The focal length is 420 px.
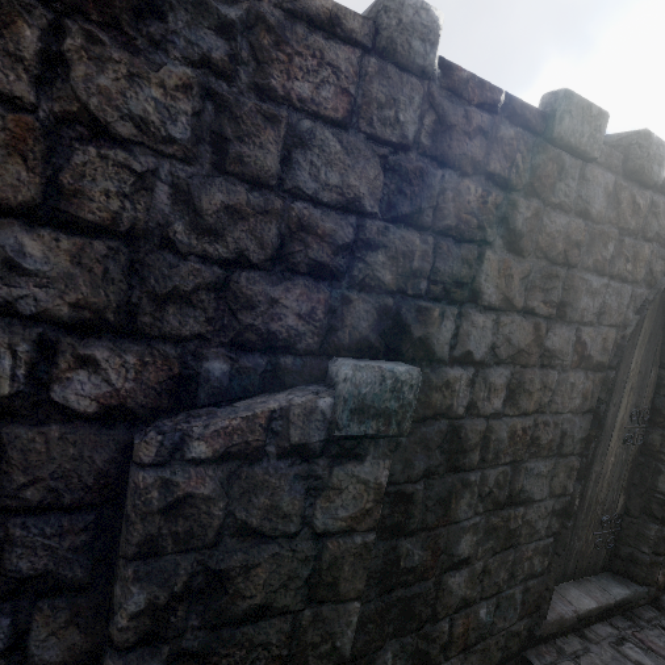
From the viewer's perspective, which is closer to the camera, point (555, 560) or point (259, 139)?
point (259, 139)

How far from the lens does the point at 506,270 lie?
9.77 ft

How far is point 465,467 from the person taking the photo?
3167 mm

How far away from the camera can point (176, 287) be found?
203 cm

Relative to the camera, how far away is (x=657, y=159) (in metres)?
3.36

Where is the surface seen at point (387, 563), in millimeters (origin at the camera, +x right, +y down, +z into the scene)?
(379, 1577, 2894)

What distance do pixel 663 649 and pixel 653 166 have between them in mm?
4962

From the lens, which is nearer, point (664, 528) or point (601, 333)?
point (601, 333)

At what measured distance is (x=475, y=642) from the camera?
3658mm

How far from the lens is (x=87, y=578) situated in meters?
2.07

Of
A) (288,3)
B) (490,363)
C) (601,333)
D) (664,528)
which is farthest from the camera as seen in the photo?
(664,528)

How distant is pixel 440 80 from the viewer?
241 centimetres

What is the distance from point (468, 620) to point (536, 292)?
280 centimetres

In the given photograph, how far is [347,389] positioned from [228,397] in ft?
2.05

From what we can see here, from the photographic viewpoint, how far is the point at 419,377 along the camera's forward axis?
2324 millimetres

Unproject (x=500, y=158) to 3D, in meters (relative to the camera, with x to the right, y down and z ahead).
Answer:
(1.12, -1.16, 2.74)

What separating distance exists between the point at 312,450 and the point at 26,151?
1783 mm

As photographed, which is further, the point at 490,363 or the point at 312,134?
the point at 490,363

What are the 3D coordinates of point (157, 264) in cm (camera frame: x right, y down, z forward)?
(-81, -32, 198)

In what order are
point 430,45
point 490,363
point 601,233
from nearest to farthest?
point 430,45 < point 490,363 < point 601,233

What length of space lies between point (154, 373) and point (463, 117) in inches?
90.6

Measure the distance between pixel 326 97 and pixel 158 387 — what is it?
1.69 m

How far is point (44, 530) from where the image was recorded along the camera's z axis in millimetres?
1953
